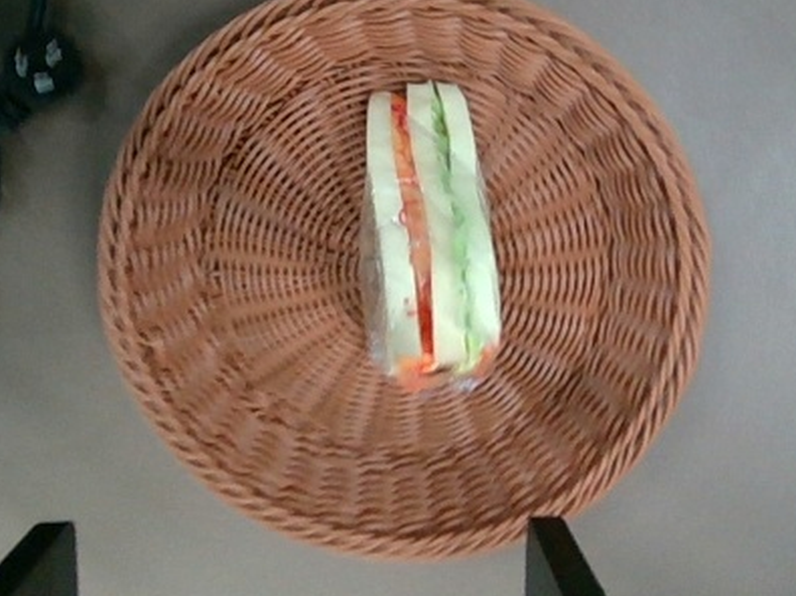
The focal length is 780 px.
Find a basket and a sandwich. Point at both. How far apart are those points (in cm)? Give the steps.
Basket: at (206, 250), depth: about 41.6 cm
Sandwich: at (432, 240), depth: about 32.8 cm
Difference in the image plane: about 11.8 cm
Depth difference = 41.6 - 32.8 = 8.8 cm
Distance = sqrt(difference in the image plane^2 + depth difference^2) = sqrt(11.8^2 + 8.8^2) = 14.7 cm
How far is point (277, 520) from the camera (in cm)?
40.4
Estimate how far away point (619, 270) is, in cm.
41.0
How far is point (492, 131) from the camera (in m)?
0.398
